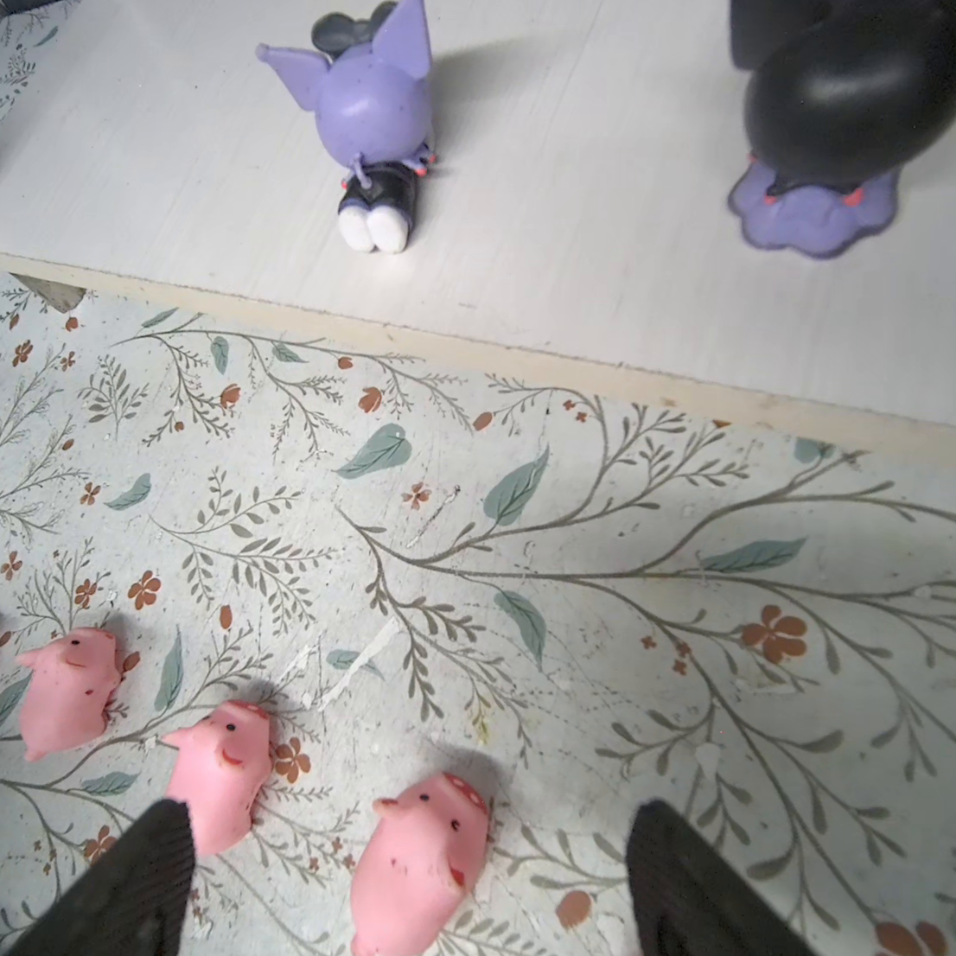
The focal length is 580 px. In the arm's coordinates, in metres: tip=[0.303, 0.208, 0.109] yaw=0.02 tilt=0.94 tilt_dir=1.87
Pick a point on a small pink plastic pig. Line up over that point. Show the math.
Small pink plastic pig: pixel (426, 852)
Spot straight below the gripper: (518, 807)
Offset right in the picture ~ -0.022 m
Offset up in the picture ~ -0.010 m
Picture right, in the arm's axes = (cos(yaw), sin(yaw)) = (cos(0.02), sin(0.02)) = (1.000, 0.020)
Picture up, in the arm's axes = (-sin(yaw), cos(yaw)) = (-0.020, 1.000)
Move = offset right * picture right + offset up * picture up = -0.022 * (1.000, 0.020) + (-0.010) * (-0.020, 1.000) = (-0.022, -0.010) m
New position = tip + move = (0.303, 0.208) + (-0.022, -0.010) = (0.281, 0.198) m
Distance to move = sqrt((-0.022)**2 + (-0.010)**2) = 0.024 m
Already lined up (within 0.02 m)? 0.024 >= 0.02, so no
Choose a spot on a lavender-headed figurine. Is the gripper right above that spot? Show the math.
Lavender-headed figurine: pixel (357, 82)
Spot straight below the gripper: (518, 807)
Offset right in the picture ~ -0.011 m
Offset up in the picture ~ 0.173 m
Picture right, in the arm's axes = (cos(yaw), sin(yaw)) = (cos(0.02), sin(0.02)) = (1.000, 0.020)
Picture up, in the arm's axes = (-sin(yaw), cos(yaw)) = (-0.020, 1.000)
Move = offset right * picture right + offset up * picture up = -0.011 * (1.000, 0.020) + 0.173 * (-0.020, 1.000) = (-0.014, 0.173) m
New position = tip + move = (0.303, 0.208) + (-0.014, 0.173) = (0.289, 0.381) m
Distance to move = sqrt((-0.014)**2 + 0.173**2) = 0.174 m
Lined up (within 0.02 m)? 0.174 >= 0.02, so no
